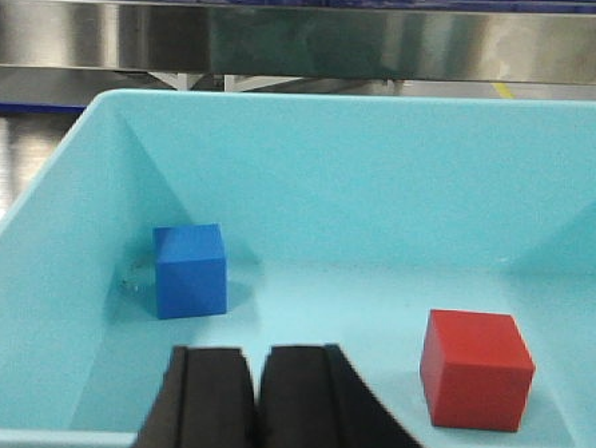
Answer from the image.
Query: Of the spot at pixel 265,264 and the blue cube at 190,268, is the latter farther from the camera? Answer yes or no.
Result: No.
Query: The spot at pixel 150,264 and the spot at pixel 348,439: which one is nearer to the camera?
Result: The spot at pixel 348,439.
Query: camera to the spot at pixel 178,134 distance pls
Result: 35.1cm.
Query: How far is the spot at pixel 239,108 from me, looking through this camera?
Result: 34.7cm.
